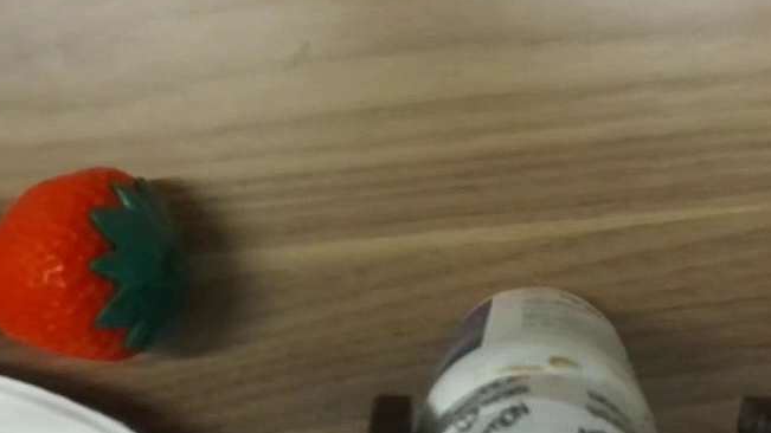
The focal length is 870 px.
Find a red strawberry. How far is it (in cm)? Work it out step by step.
Position in the image: (56, 270)
Edge pixels: (77, 172), (77, 357)
Span in the image = 357 - 172 = 185 px
Real span ≈ 4.2 cm
Distance = focal length * real span / span in the image = 870 * 4.2 / 185 = 19.8 cm
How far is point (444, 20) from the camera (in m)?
0.206
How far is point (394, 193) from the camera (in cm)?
21.7
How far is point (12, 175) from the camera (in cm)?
22.9
